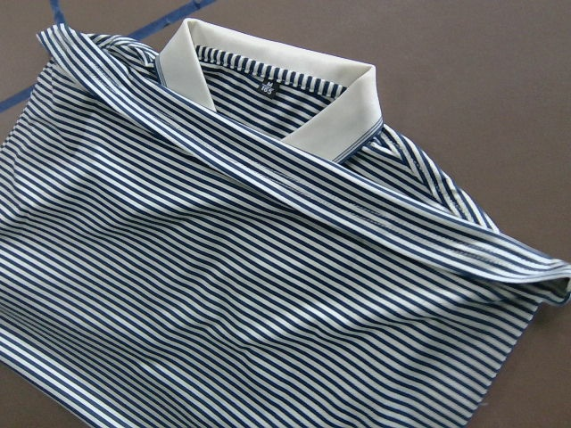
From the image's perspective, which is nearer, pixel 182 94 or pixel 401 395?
pixel 401 395

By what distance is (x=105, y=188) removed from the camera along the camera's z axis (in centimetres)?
33.1

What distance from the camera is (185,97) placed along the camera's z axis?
1.068ft

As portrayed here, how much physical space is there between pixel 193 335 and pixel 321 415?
11.3 centimetres

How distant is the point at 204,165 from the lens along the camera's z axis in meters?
0.32

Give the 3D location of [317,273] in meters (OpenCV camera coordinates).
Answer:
(0.022, 0.045, 0.303)

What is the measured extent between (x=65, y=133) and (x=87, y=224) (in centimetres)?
7.9

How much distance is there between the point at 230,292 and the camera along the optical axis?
316 millimetres

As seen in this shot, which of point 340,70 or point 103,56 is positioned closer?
point 340,70

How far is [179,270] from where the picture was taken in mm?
326

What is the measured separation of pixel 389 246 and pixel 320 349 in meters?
0.09

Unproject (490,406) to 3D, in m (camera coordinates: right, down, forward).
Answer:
(0.137, 0.131, 0.277)

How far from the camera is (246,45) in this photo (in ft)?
1.04

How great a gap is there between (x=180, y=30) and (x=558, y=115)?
0.916 ft

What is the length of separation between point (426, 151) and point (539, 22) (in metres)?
0.11

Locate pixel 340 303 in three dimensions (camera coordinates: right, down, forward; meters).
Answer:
(0.038, 0.065, 0.294)

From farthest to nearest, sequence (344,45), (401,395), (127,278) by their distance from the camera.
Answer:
(127,278) > (344,45) > (401,395)

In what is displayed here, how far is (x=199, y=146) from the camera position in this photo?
0.32 metres

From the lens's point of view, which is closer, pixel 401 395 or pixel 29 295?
pixel 401 395

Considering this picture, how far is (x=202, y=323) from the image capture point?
0.32m

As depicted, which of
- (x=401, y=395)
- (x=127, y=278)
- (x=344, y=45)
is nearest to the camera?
(x=401, y=395)

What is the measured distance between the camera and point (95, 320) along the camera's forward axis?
1.106ft

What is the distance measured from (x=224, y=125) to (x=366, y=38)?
12.5 centimetres
